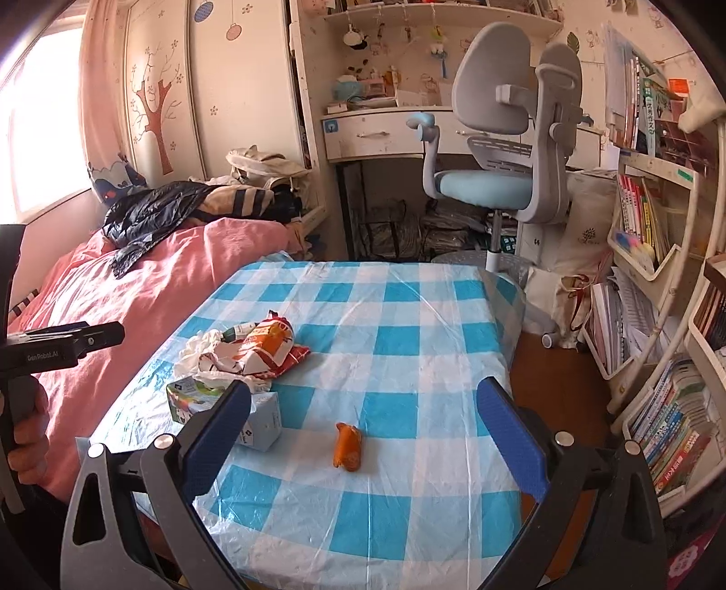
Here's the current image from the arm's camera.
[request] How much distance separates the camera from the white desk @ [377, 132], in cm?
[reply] 96.5
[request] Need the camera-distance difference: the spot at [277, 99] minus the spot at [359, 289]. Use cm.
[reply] 45.1
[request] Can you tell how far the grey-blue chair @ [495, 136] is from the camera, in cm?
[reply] 54.5
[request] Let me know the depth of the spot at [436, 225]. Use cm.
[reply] 137.5
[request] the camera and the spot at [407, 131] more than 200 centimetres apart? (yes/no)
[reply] no
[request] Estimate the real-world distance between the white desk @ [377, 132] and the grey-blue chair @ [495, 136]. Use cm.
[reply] 57.1
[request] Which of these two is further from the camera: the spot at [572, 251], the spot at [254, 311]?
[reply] spot at [572, 251]
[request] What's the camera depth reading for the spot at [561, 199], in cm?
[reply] 47.5
